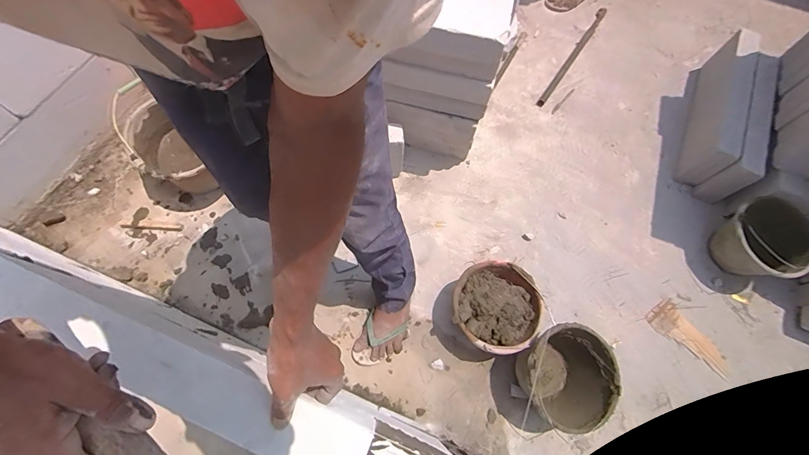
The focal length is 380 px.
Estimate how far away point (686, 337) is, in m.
1.157
